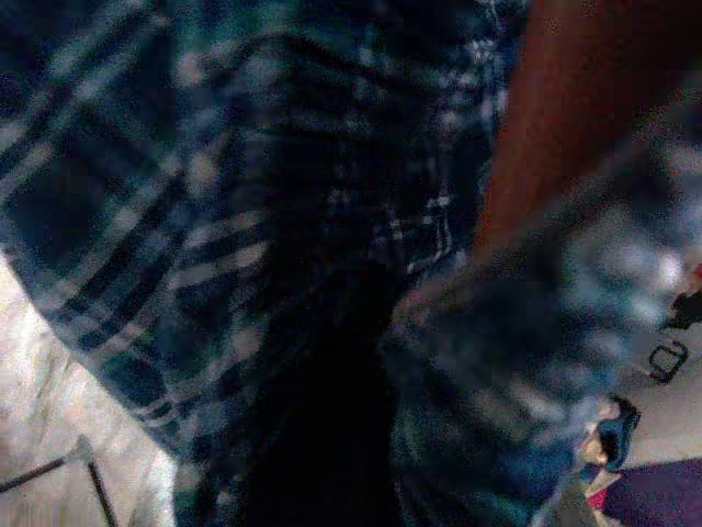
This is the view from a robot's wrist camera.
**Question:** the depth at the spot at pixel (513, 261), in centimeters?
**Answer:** around 6.0 centimeters

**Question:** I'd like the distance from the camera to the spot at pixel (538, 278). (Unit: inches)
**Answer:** around 2.3 inches

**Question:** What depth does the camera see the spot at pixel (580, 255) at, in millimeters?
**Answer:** around 57 millimeters

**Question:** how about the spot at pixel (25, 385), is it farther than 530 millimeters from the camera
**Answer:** yep

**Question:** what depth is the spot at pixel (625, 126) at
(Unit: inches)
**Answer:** around 2.3 inches

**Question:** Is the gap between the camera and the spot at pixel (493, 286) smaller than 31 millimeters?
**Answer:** nope

